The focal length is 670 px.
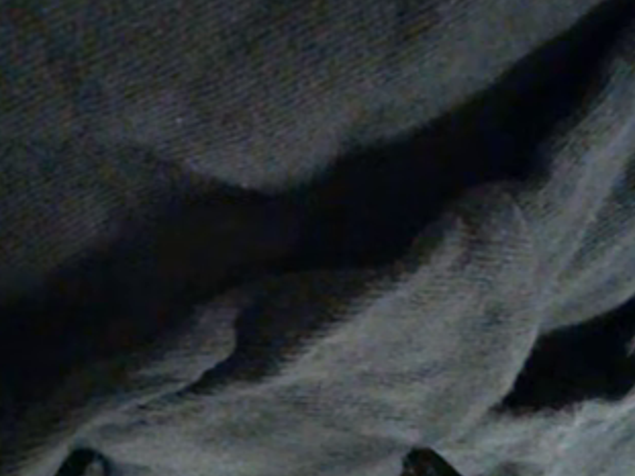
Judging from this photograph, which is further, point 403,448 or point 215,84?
point 403,448

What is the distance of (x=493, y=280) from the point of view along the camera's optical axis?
8.3cm

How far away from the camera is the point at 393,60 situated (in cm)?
7.2

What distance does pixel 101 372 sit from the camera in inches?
2.99

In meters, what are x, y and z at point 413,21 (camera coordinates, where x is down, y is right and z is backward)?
(-0.023, 0.010, -0.070)

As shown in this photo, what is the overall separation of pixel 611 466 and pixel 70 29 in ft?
0.415

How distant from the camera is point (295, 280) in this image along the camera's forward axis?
0.079 m

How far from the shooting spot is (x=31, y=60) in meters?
0.060

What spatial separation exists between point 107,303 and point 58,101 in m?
0.025

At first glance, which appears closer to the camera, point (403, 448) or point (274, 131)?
point (274, 131)

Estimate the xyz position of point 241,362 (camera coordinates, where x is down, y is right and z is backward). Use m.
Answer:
(0.015, -0.009, -0.079)

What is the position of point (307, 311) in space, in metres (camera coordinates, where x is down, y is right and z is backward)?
(0.009, -0.001, -0.078)

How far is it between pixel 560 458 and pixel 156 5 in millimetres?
106

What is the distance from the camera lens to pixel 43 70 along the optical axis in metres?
0.061

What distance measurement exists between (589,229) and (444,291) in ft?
0.083

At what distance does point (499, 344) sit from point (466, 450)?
0.079 feet

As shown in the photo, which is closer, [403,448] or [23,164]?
[23,164]

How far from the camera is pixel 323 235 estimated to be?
3.23 inches

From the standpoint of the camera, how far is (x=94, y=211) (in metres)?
0.071

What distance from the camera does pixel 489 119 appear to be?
0.082m

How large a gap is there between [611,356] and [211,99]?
0.079 metres
